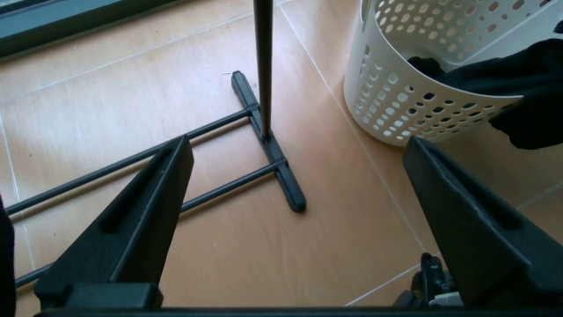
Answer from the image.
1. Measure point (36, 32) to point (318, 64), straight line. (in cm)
81.9 cm
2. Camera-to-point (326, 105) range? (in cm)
84.2 cm
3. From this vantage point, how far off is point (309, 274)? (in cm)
68.5 cm
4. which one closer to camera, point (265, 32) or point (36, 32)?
Point (265, 32)
